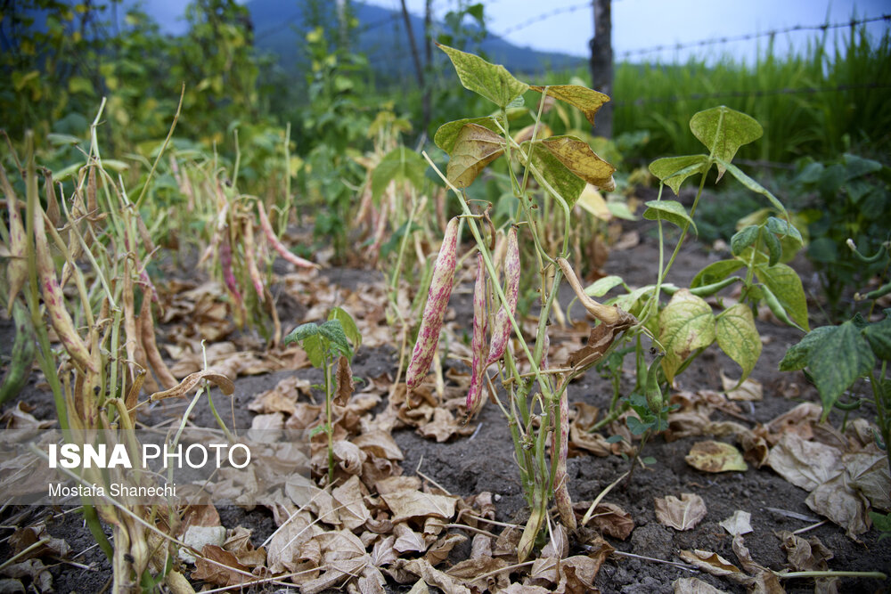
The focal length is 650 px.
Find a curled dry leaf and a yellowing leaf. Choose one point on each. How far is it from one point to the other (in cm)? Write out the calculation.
Curled dry leaf: at (195, 383), depth: about 50.2 cm
Yellowing leaf: at (684, 329), depth: about 54.5 cm
Difference in the image plane: about 39.8 cm
Depth difference = 54.5 - 50.2 = 4.3 cm
Distance = sqrt(difference in the image plane^2 + depth difference^2) = sqrt(39.8^2 + 4.3^2) = 40.0 cm
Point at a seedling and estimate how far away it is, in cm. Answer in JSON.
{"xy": [327, 359], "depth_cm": 61.5}
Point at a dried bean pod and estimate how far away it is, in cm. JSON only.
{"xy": [434, 307], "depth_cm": 47.5}
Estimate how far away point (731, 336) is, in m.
0.548
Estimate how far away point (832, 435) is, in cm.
71.3
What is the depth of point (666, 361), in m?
0.571
